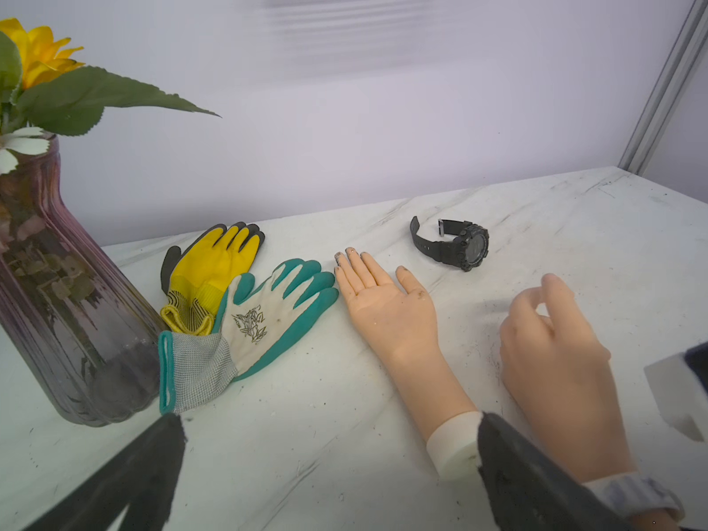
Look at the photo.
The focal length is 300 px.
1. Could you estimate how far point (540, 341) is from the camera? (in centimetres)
24.3 cm
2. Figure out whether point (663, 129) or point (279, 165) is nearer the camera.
point (279, 165)
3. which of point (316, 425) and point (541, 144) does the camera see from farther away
point (541, 144)
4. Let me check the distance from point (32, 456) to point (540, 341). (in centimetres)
42.9 cm
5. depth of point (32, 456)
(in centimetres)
23.6 cm
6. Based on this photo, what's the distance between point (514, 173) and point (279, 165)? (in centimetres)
46.6 cm
